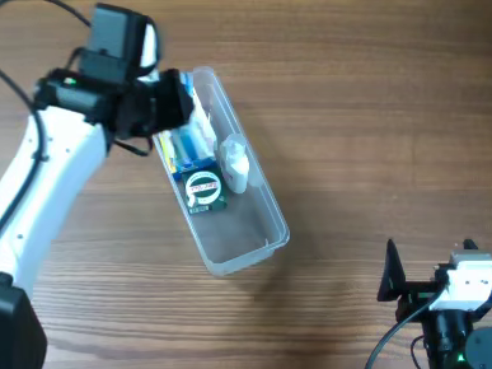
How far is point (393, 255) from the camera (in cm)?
72.6
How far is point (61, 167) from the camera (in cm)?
49.7
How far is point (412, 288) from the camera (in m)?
0.687
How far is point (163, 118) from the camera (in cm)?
70.8
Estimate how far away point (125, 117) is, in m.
0.581
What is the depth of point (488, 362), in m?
0.575
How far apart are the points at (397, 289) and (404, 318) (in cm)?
5.1
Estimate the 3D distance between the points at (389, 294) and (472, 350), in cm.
14.5
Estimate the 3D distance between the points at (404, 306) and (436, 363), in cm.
7.3
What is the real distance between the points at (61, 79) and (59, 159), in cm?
9.6
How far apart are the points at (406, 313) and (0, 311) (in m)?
0.491
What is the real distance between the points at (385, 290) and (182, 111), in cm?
32.7
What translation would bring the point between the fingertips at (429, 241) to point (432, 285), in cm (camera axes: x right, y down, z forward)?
-2.1, 5.1, -6.9
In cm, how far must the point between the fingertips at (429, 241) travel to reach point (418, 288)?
9.6
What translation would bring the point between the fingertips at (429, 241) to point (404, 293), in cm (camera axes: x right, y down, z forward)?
-5.0, 6.1, -5.8
